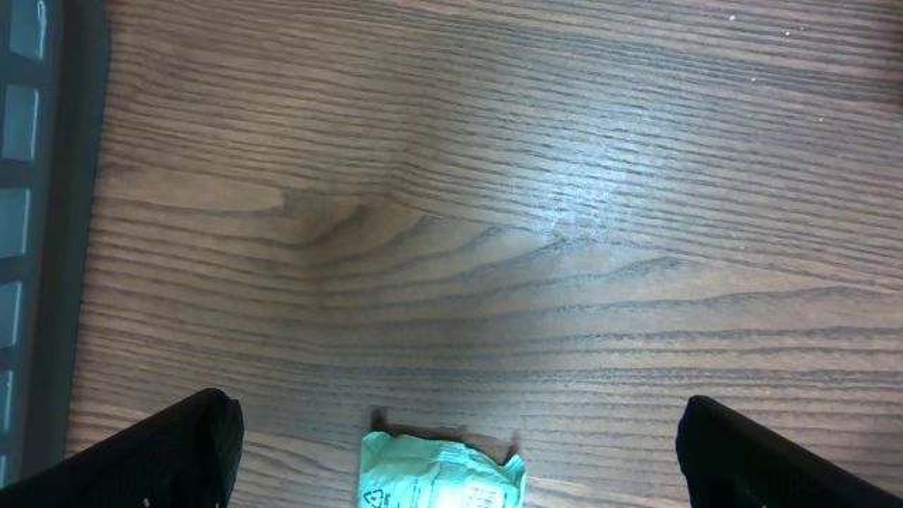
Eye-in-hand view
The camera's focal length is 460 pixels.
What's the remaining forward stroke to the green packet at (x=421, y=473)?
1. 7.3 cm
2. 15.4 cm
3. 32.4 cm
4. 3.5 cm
1.
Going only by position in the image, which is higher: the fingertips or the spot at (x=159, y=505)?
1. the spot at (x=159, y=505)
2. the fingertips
2.
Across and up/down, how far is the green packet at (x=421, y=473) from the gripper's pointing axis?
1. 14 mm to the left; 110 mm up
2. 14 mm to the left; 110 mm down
2.
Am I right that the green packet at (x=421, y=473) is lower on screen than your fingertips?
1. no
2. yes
2.
